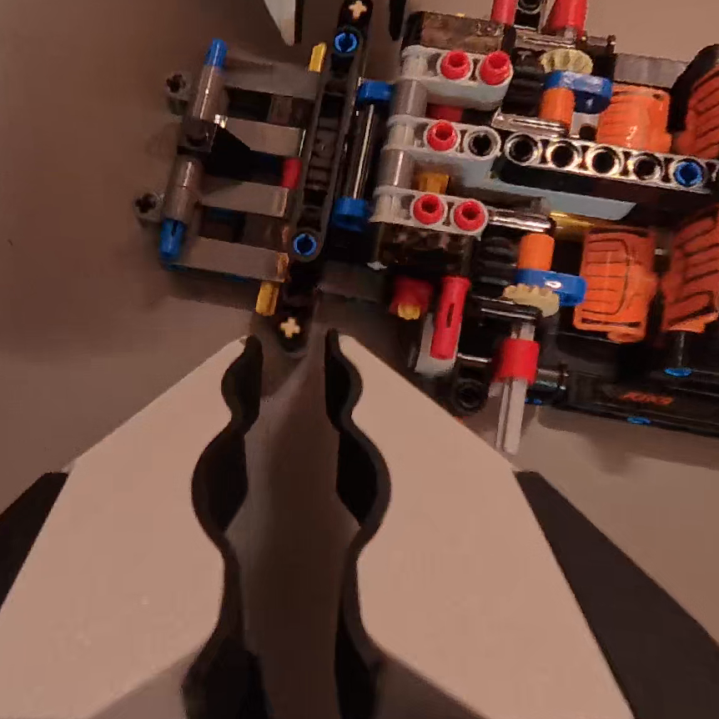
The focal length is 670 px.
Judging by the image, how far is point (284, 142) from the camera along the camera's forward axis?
166 mm

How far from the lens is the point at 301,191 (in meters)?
0.156

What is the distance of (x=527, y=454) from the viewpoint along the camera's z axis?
0.524 ft

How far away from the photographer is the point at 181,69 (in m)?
0.185

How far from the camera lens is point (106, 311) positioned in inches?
6.48

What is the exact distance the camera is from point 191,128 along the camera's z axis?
0.509 ft

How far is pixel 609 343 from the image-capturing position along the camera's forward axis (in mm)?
161

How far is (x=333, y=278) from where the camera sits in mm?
164

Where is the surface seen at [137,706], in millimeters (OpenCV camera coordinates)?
(-22, 34, 61)

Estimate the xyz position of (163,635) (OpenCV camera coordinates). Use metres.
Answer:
(-0.021, 0.029, 0.067)

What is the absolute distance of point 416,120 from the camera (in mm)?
143
